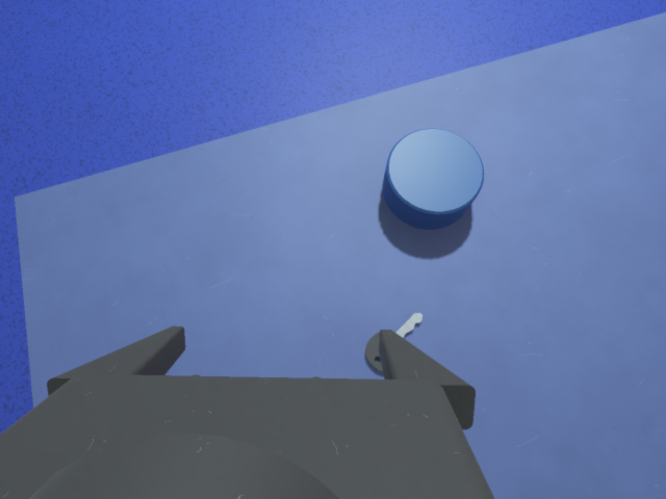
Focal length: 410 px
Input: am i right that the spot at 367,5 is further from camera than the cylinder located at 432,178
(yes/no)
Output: Yes.
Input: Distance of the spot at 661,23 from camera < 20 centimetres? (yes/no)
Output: No.
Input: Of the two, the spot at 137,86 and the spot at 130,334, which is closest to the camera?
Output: The spot at 130,334.
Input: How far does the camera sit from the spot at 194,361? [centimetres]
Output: 27 centimetres.
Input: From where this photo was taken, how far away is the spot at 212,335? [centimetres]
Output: 27 centimetres.
